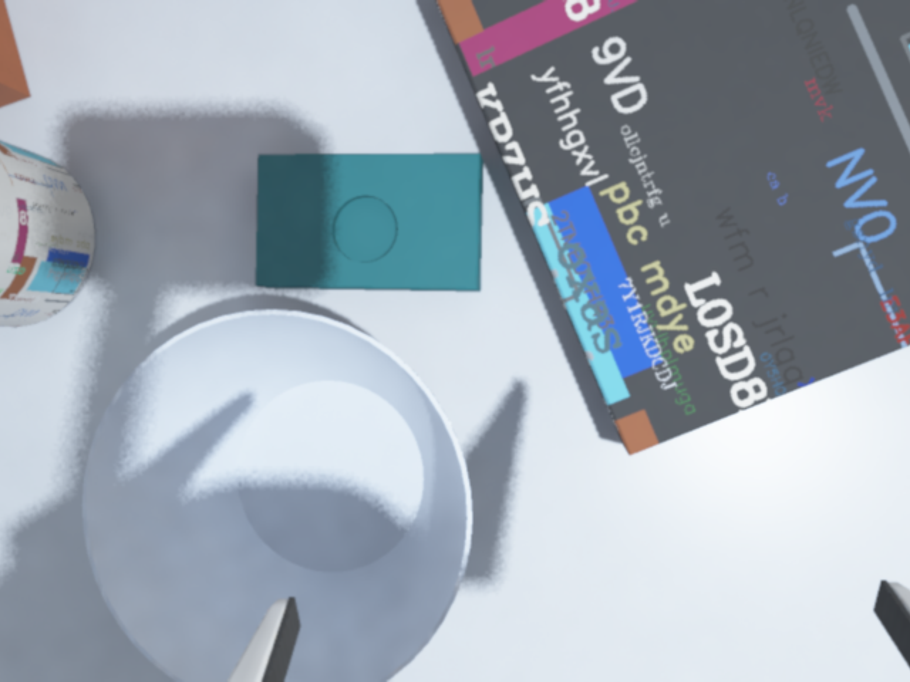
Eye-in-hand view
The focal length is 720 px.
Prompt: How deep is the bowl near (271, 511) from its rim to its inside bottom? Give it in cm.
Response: 5

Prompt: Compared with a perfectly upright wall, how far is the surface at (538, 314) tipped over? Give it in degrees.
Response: 90

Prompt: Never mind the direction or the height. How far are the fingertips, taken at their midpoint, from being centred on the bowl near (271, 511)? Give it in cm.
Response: 9

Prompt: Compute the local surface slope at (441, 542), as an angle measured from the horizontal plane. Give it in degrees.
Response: 65

